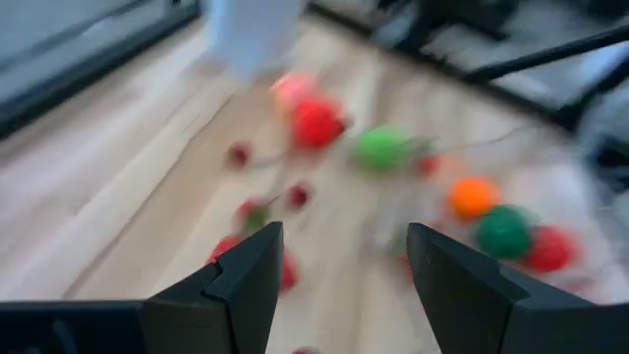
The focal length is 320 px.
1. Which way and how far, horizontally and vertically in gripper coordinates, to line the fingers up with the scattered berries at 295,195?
0.033 m to the left, 0.070 m down
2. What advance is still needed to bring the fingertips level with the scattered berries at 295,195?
About 0.204 m
